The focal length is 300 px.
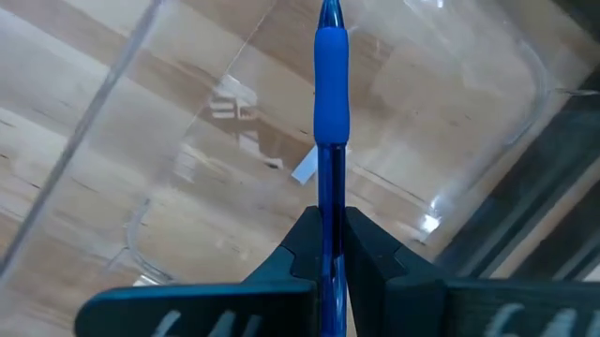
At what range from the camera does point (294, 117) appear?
0.522 feet

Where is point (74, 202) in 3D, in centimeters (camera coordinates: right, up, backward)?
(-12.6, -1.8, -16.4)

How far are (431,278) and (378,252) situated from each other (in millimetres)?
14

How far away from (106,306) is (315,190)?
5.56 inches

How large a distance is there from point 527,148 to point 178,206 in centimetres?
20.4

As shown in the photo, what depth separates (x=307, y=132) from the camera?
0.532 feet

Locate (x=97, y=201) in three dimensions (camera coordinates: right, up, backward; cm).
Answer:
(-11.5, -1.8, -16.5)

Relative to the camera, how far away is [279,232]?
180mm

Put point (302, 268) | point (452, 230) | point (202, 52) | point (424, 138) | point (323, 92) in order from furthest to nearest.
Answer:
point (452, 230) → point (424, 138) → point (202, 52) → point (323, 92) → point (302, 268)

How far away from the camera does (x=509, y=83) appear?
0.534 ft

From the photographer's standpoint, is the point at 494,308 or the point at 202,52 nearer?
the point at 494,308

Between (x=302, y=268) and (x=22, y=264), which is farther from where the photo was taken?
(x=22, y=264)

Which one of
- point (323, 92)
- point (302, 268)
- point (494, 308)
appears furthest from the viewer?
point (323, 92)

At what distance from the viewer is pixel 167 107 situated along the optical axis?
0.152 metres

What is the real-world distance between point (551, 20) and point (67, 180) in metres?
0.266

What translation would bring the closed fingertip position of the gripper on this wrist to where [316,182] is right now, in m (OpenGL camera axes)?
(-0.005, 0.011, -0.062)

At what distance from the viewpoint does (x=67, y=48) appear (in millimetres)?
140

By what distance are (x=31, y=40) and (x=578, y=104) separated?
27.9 cm

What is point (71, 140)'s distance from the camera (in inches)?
6.04

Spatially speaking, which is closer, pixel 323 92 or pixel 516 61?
pixel 323 92

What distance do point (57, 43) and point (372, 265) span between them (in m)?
0.169

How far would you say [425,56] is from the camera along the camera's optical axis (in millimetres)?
154

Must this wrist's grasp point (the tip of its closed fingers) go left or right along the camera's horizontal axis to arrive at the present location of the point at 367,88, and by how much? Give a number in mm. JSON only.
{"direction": "right", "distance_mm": 22}

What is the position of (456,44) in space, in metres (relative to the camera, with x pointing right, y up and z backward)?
(0.077, 0.064, -0.154)

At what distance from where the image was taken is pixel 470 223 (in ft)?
0.615

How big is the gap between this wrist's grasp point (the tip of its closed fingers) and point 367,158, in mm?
69

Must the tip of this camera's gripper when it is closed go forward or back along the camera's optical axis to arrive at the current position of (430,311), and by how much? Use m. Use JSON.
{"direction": "back", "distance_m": 0.066}
